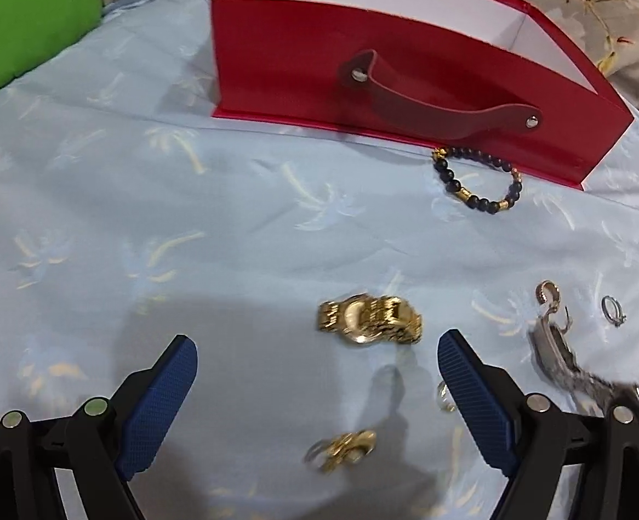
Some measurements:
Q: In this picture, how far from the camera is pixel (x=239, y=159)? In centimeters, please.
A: 18.7 centimeters
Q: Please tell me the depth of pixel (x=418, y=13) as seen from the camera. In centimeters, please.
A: 32.4 centimeters
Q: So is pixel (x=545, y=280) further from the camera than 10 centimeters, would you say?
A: yes
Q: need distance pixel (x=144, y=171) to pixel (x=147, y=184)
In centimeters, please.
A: 1.1 centimeters
